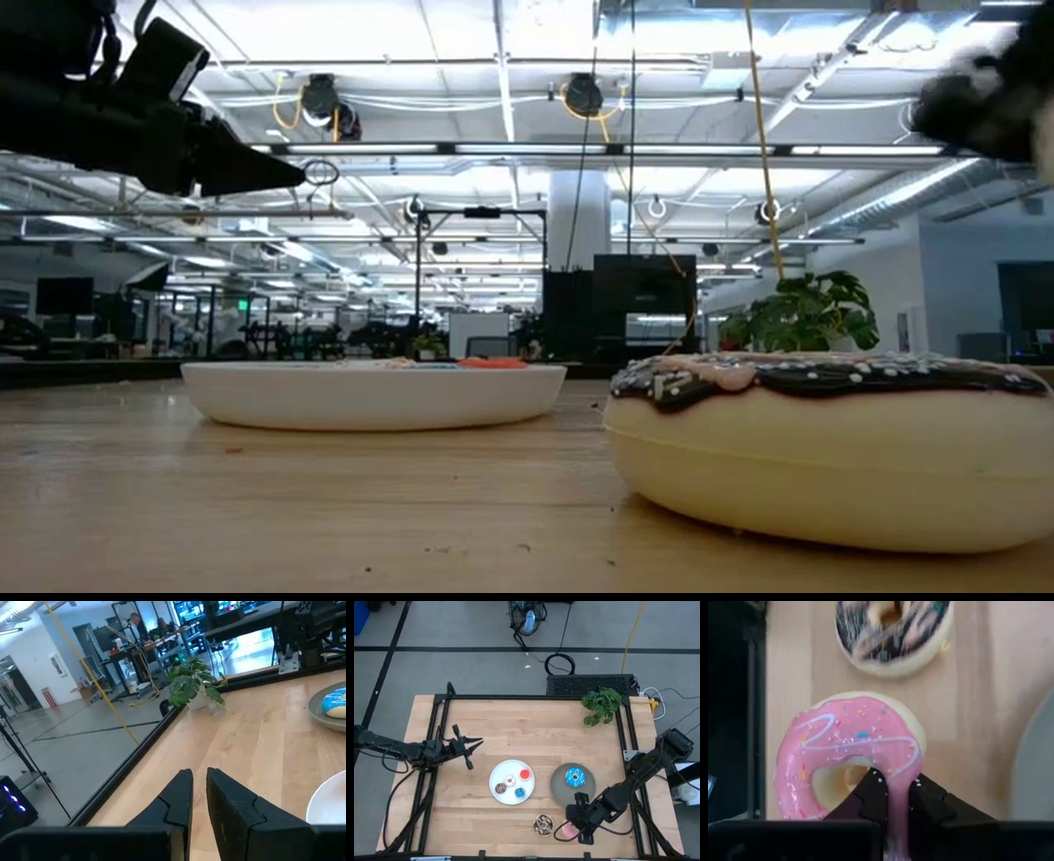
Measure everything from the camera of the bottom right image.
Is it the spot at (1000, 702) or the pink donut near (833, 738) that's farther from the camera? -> That would be the spot at (1000, 702).
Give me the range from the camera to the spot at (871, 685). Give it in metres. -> It's about 0.178 m away.
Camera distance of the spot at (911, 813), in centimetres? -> It's about 7.8 cm away.
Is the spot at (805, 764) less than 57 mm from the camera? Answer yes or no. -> No.
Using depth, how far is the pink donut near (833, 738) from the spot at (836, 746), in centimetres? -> My estimate is 0.4 cm.
